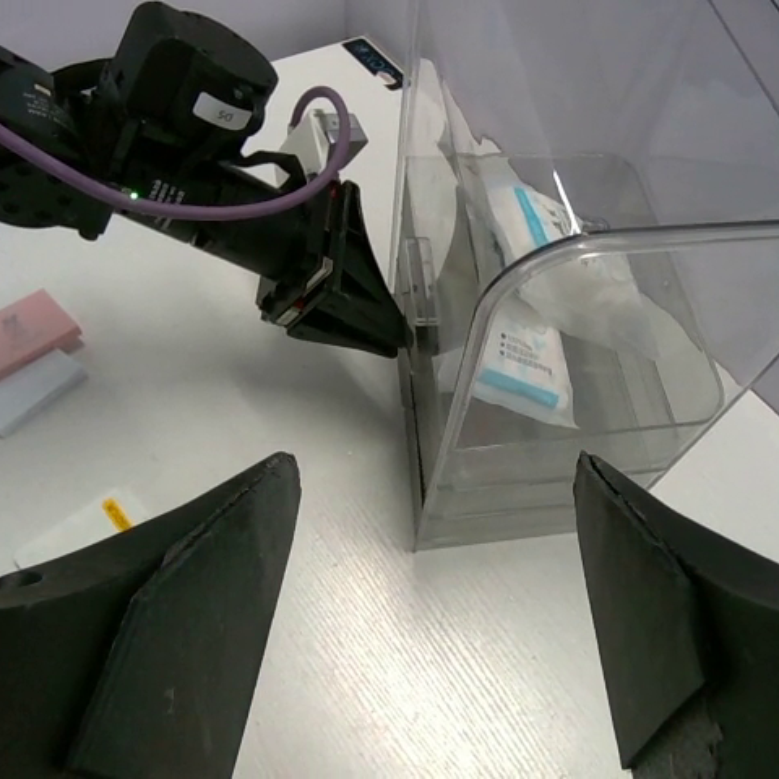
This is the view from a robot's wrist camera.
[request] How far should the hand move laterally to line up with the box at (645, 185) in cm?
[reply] Right by 13.9cm
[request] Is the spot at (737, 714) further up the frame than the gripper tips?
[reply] No
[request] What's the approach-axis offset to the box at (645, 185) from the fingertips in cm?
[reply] 33.7cm
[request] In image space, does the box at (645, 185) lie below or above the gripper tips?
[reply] Above
